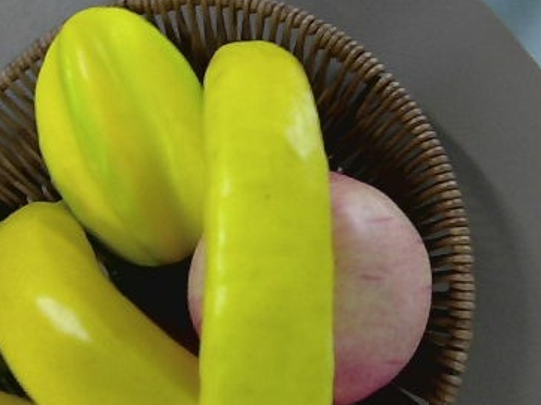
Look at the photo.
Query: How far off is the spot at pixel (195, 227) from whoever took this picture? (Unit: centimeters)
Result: 25.3 centimeters.
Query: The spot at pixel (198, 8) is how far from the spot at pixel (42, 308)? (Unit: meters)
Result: 0.137 meters.
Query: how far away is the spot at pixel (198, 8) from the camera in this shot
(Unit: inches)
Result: 11.1 inches.
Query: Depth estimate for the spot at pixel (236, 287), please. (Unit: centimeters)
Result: 17.8 centimeters.
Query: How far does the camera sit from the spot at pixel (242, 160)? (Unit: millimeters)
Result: 189 millimeters.
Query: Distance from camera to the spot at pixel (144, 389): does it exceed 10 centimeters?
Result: Yes.
